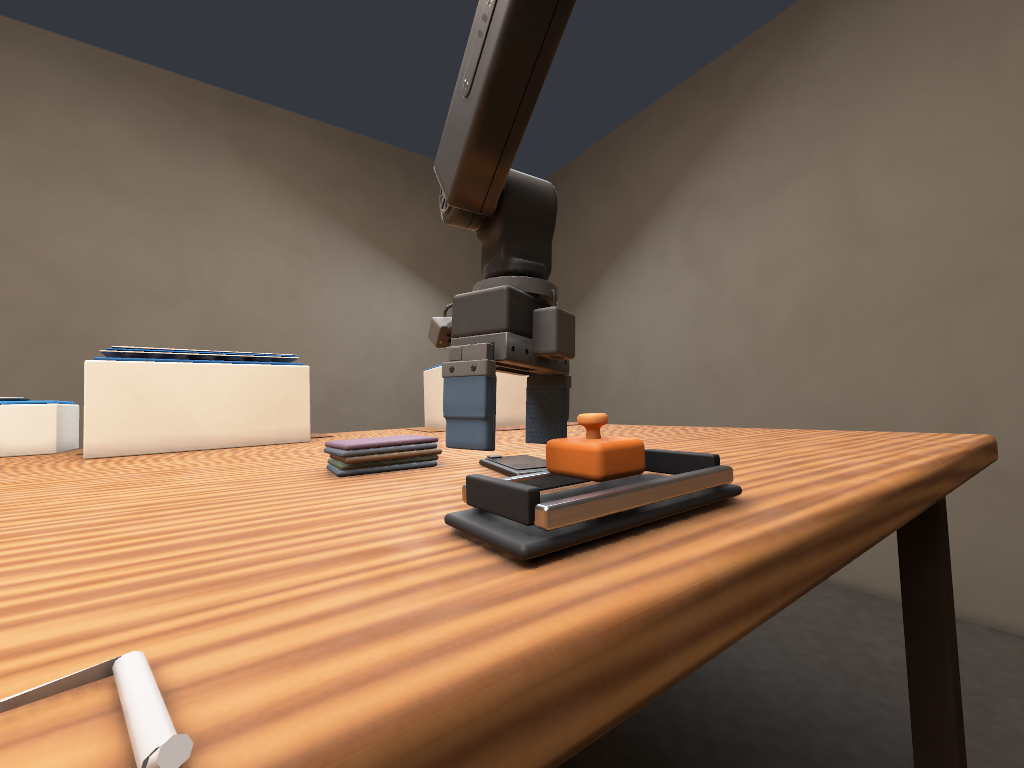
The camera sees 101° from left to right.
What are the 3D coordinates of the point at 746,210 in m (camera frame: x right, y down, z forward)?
(1.167, -0.863, 2.111)

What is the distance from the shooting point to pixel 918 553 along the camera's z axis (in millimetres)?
740

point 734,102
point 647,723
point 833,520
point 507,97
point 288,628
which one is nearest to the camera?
point 288,628

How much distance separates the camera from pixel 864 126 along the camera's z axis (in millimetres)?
1730

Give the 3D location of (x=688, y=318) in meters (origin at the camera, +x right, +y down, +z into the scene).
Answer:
(0.985, -0.366, 2.367)

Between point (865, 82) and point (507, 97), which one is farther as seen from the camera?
point (865, 82)

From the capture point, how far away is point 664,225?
249.1 centimetres

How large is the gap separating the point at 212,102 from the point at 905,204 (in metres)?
3.307

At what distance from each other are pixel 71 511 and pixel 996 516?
91.53 inches

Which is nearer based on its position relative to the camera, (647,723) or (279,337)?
(647,723)

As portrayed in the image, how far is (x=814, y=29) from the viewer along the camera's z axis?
1872 mm

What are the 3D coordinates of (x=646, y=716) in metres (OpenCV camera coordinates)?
(0.349, 0.863, 1.101)

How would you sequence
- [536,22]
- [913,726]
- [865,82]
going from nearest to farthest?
[536,22] < [913,726] < [865,82]

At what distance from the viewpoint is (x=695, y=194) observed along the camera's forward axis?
2.332 meters

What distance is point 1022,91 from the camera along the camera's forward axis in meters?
1.393

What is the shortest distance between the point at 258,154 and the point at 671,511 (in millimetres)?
2972

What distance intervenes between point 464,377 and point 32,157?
2827 millimetres

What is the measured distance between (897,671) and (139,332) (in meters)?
3.247

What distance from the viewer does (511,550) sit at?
21.8 cm

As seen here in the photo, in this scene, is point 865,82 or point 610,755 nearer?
point 610,755

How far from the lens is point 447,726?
4.89 inches

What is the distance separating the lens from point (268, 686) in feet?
0.423

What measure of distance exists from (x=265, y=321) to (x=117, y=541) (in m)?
2.419
